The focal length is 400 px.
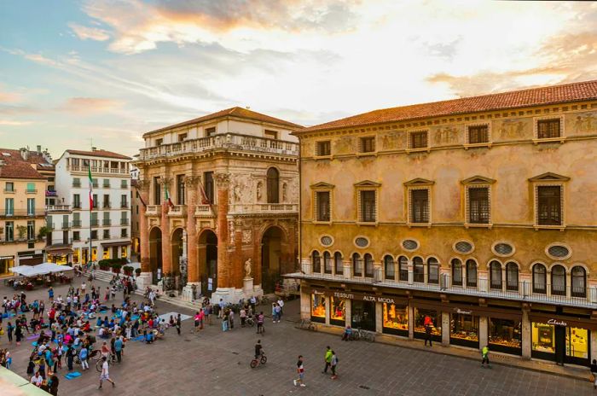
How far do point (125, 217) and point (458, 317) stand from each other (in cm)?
5550

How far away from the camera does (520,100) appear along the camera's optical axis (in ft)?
74.3

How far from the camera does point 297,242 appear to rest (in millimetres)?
40875

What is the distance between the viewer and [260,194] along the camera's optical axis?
37.9 metres

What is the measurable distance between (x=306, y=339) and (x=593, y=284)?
16359mm

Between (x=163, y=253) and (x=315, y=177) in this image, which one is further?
(x=163, y=253)

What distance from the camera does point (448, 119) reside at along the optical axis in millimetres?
23844

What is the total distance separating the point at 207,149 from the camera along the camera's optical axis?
36.3m

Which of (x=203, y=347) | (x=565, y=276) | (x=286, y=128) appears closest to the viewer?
(x=565, y=276)

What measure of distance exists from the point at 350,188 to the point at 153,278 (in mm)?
27657

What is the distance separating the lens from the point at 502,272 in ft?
73.3

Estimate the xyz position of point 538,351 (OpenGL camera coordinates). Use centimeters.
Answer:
(1275, -813, -2139)

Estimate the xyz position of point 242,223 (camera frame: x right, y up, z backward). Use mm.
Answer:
(-4989, -2247, -35969)

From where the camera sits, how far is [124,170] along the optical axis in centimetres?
6488

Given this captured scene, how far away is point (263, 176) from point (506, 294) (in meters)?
23.0

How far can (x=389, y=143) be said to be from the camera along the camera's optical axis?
26141 mm

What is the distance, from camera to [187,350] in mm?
25219

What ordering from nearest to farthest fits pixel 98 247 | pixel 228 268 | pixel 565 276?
1. pixel 565 276
2. pixel 228 268
3. pixel 98 247

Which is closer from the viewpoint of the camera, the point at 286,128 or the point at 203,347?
the point at 203,347

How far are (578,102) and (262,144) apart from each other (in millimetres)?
24948

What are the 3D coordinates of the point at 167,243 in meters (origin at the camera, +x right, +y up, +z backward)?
(-13.30, -4.63, -40.91)

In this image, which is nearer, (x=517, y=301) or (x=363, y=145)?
(x=517, y=301)

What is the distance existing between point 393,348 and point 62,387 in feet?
58.9
